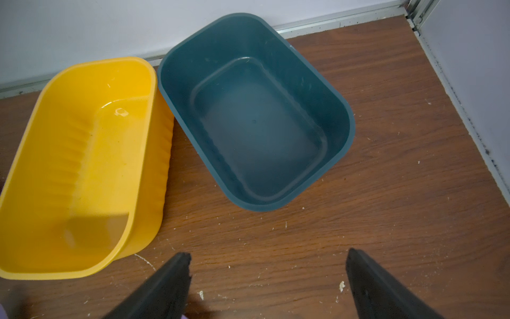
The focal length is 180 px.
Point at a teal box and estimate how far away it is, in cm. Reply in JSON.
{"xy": [256, 132], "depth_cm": 27.0}
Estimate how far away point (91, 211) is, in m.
0.253
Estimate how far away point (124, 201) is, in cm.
25.3
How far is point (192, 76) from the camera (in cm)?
27.6
